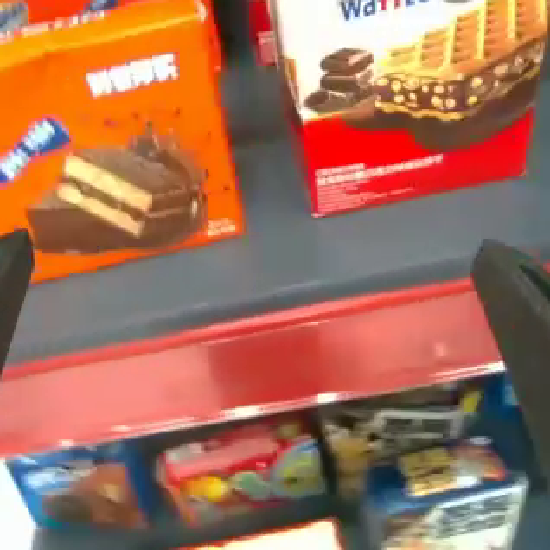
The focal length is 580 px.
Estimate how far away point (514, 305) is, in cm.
10.6
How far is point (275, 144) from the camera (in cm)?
31.5
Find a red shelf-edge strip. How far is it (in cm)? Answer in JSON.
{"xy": [227, 364], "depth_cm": 22.4}
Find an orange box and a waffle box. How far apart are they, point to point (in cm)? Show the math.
Orange box: at (52, 159), depth ≈ 23.1 cm
Waffle box: at (414, 73), depth ≈ 22.1 cm
Gap across the image ≈ 14.5 cm
Depth gap = 23.1 - 22.1 = 1.0 cm
Total distance = √(gap across the image² + depth gap²) = √(14.5² + 1.0²) = 14.5 cm
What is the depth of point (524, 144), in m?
0.247
